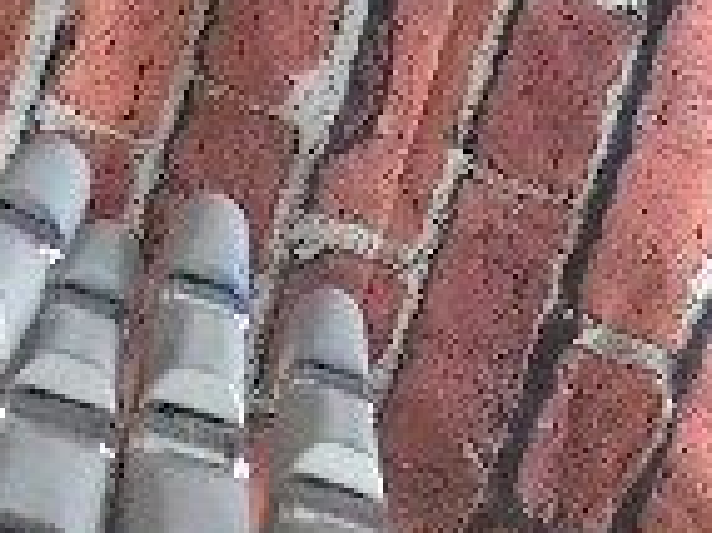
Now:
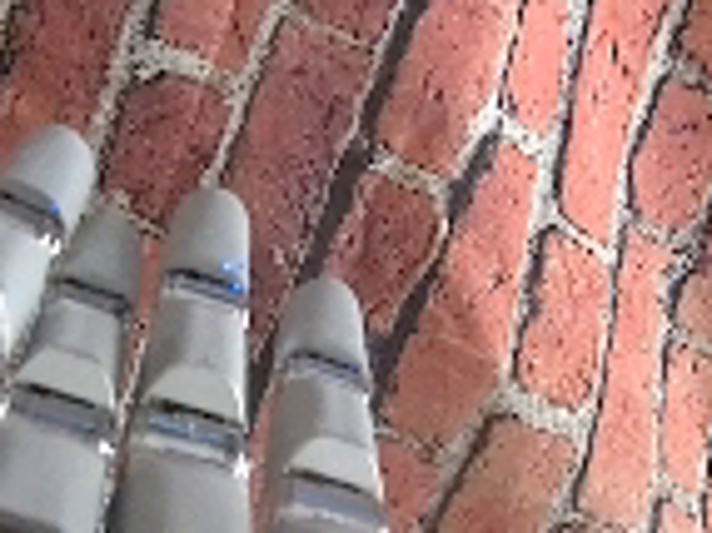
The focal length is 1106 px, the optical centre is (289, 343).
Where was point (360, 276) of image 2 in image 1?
[565, 468]
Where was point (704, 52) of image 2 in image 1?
out of view
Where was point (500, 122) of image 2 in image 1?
out of view
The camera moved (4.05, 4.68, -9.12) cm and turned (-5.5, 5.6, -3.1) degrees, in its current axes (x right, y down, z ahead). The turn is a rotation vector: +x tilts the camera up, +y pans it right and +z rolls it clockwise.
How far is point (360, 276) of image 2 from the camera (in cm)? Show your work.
Match in image 1: (565, 468)
Lens distortion: small, but non-square pixels can throw off triangulation
Depth ~ 65.1 cm
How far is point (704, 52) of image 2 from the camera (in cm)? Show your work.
Match in image 1: out of view, so can't triangulate
Depth ~ 72.0 cm
